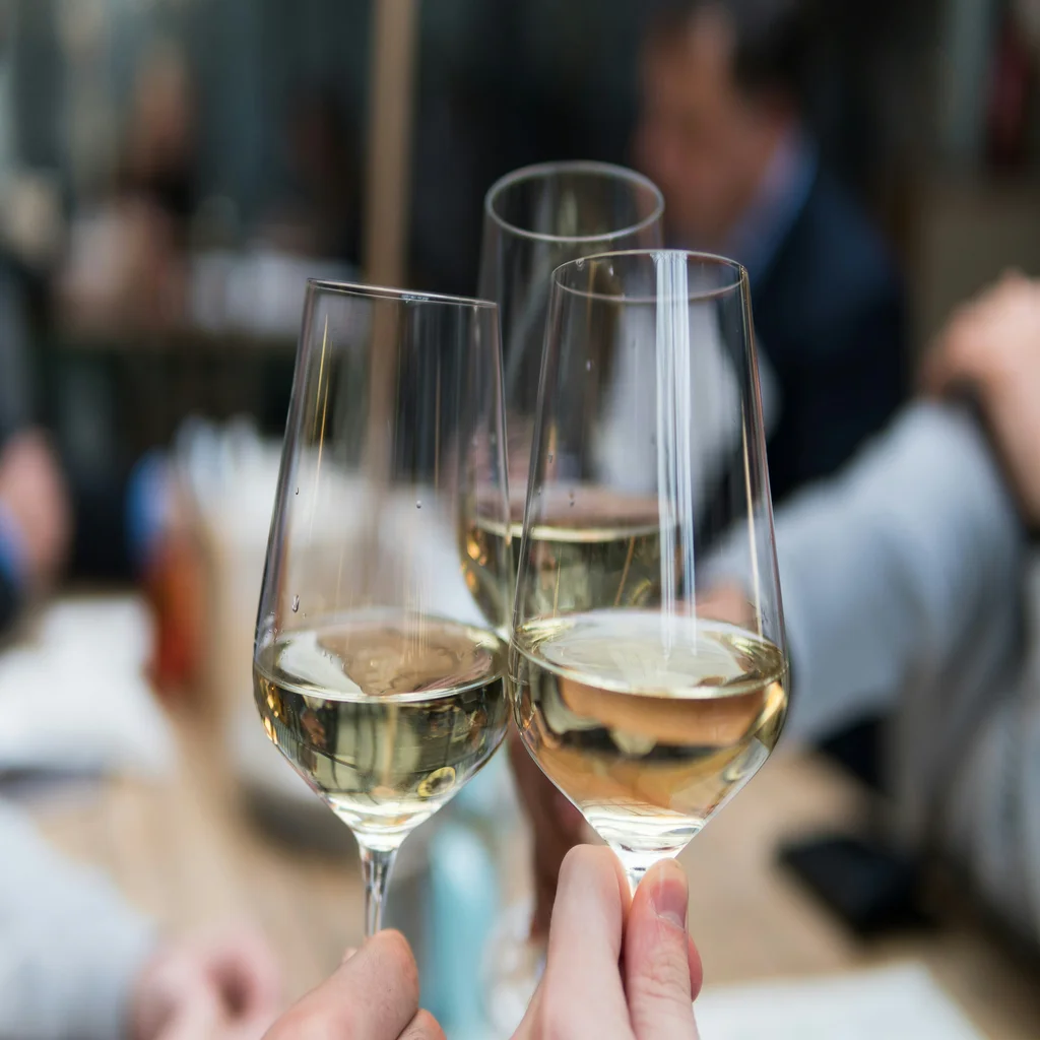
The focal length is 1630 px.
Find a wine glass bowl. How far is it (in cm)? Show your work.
Position in the image: (649, 551)
Edge pixels: (634, 879), (649, 255)
Size in the image = √((649 - 634)² + (879 - 255)²) = 624 px
Real size ≈ 14.7 cm
Distance = focal length × real size / size in the image = 1630 × 14.7 / 624 = 38.4 cm
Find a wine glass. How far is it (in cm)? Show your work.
Position in the image: (517, 287)
Edge pixels: (499, 1024), (561, 163)
Size in the image = √((561 - 499)² + (1024 - 163)²) = 863 px
Real size ≈ 24.9 cm
Distance = focal length × real size / size in the image = 1630 × 24.9 / 863 = 47.0 cm
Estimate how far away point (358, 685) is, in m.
0.395
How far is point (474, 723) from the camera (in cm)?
40.0
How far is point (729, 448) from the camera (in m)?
0.387
